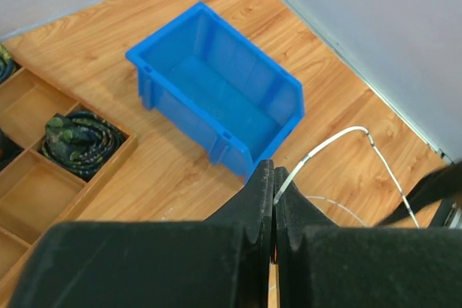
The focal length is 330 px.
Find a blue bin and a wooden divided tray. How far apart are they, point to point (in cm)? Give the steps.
Blue bin: at (214, 89), depth ≈ 57.1 cm
Wooden divided tray: at (26, 108), depth ≈ 45.2 cm
Difference in the image plane ≈ 24.7 cm
Depth difference = 57.1 − 45.2 = 11.9 cm
Total distance = √(difference in the image plane² + depth difference²) = √(24.7² + 11.9²) = 27.4 cm
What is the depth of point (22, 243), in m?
0.357
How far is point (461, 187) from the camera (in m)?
0.234
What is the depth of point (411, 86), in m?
0.733
